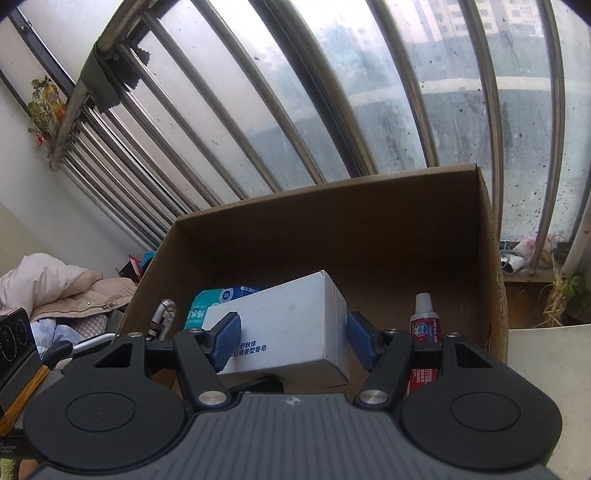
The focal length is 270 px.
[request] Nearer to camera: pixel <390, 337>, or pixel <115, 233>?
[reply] pixel <390, 337>
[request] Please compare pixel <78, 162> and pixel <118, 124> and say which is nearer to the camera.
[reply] pixel <118, 124>
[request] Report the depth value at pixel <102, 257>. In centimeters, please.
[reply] approximately 131.9 cm
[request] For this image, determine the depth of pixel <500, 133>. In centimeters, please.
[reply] approximately 33.0 cm
